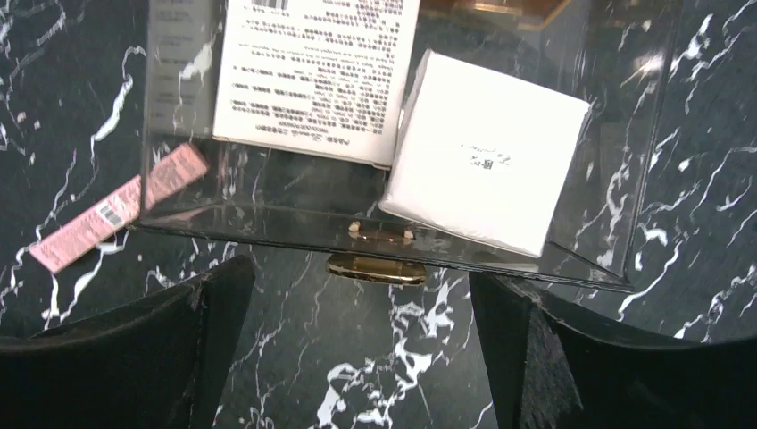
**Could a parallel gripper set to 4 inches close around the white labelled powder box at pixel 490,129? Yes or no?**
yes

